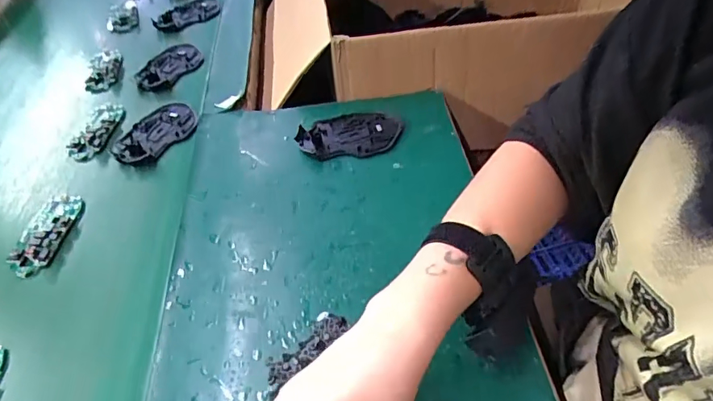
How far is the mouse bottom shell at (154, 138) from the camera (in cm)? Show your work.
Endpoints: (117, 161), (192, 108)
Physical span ≈ 11.0 cm
Span in the image = √((192 - 117)² + (161 - 108)²) = 92 px
Focal length ≈ 480 px
Depth = focal length × physical span / span in the image = 480 × 11.0 / 92 = 57.4 cm
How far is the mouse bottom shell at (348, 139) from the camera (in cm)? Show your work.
Endpoints: (294, 139), (403, 132)
Physical span ≈ 12.4 cm
Span in the image = √((403 - 294)² + (139 - 132)²) = 109 px
Depth = focal length × physical span / span in the image = 480 × 12.4 / 109 = 54.6 cm
